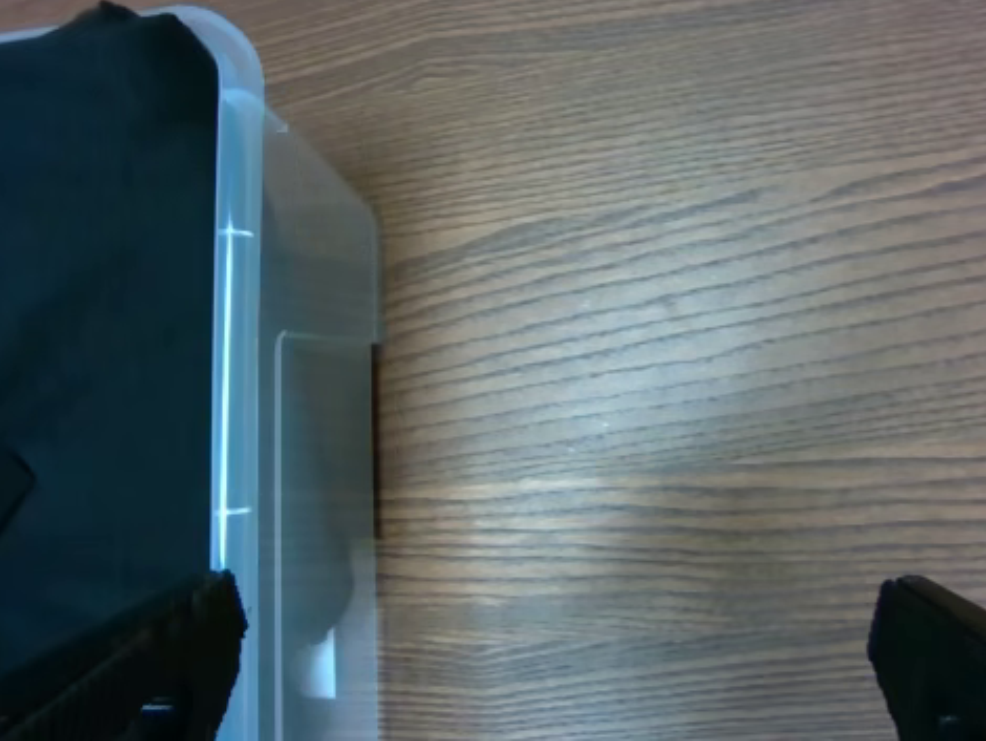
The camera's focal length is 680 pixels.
How far in front of the tool tip does the black cloth near (55, 124) sit along the tool axis, ignoring sideways offset? (in m) Round it.
Approx. 0.16 m
Is the black cloth near (55, 124) rightward of where the gripper currently is?
No
